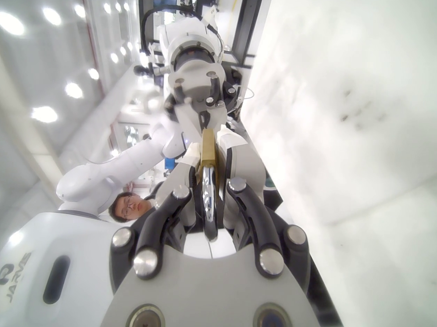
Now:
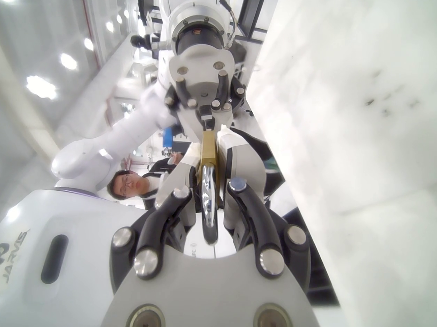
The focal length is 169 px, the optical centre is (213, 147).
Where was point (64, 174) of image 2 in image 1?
[68, 197]
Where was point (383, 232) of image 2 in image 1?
[374, 238]
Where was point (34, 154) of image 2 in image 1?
[37, 180]
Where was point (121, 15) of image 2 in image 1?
[124, 47]
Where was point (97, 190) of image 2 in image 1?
[99, 213]
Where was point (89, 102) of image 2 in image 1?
[93, 127]
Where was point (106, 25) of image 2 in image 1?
[110, 56]
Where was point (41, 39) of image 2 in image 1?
[48, 70]
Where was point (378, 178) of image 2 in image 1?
[363, 185]
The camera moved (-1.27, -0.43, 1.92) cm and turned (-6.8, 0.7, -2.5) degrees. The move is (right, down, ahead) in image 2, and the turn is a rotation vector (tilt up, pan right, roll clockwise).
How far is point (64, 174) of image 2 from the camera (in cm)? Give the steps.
In image 1: (68, 197)
Lens distortion: too large to triangulate
Estimated depth: about 38.0 cm
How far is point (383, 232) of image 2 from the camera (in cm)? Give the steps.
In image 1: (374, 238)
Lens distortion: too large to triangulate
Estimated depth: about 17.0 cm
